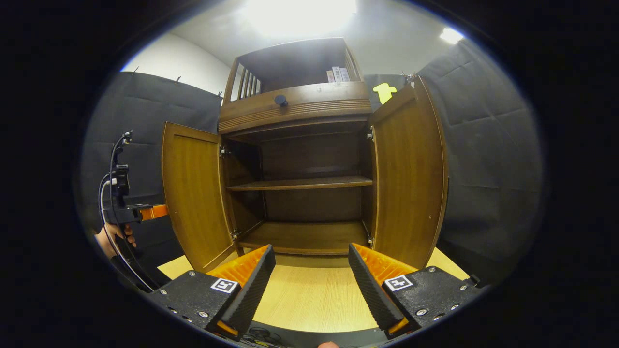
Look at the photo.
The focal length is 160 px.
**Let me know the depth of the point at x=374, y=77. [centimeters] Digits only.**
105.8

**the depth at the point at x=374, y=201 in centimeters? Digits only.**
47.5

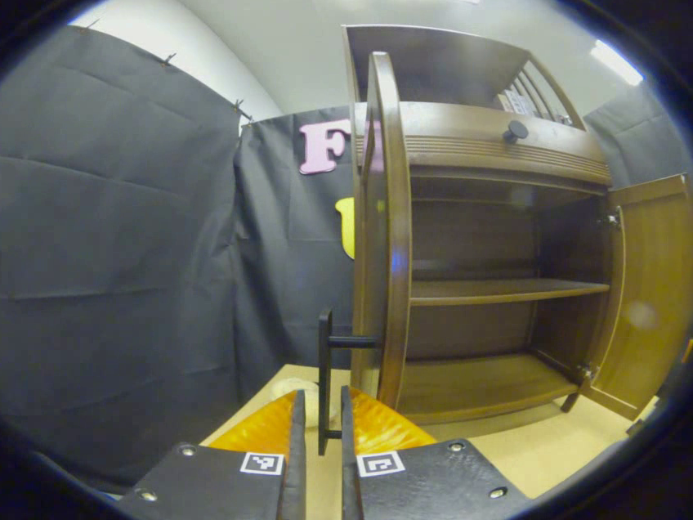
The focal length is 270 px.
**Let me know the depth of the point at x=501, y=340. [centimeters] Digits only.**
76.1

**the depth at the point at x=239, y=160 in centimeters? Digits only.**
143.5

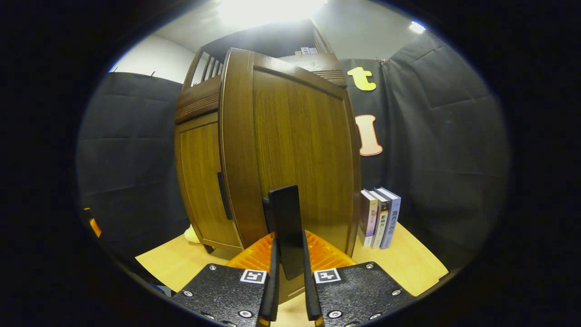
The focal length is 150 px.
**Let me know the depth of the point at x=297, y=273. [centimeters] Digits only.**
13.1

**the depth at the point at x=407, y=194 in centimeters? Digits only.**
71.9

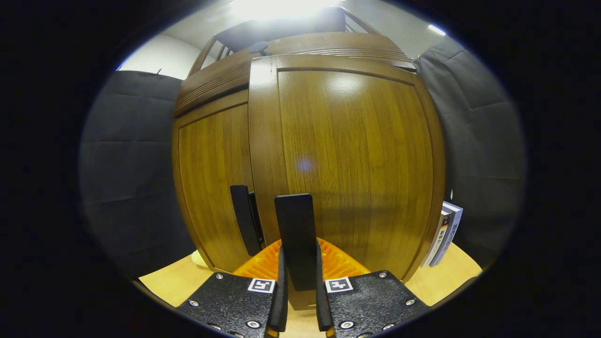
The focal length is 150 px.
**Let me know the depth of the point at x=427, y=175. [centimeters] Digits only.**
16.9

**the depth at the point at x=369, y=108 in centimeters? Digits only.**
16.9

